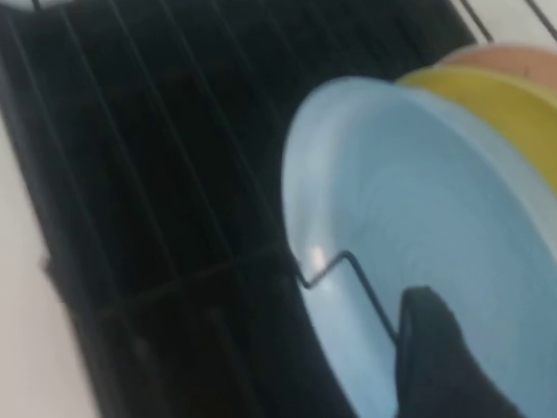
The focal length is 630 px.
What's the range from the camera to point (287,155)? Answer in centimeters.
29.6 centimeters
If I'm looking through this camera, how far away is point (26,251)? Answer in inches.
13.9 inches
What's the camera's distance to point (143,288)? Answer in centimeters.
32.3 centimeters
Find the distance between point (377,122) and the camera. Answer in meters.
0.241 meters
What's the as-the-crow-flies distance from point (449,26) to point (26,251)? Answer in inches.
12.2 inches
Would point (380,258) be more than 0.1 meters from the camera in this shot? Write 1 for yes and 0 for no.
1
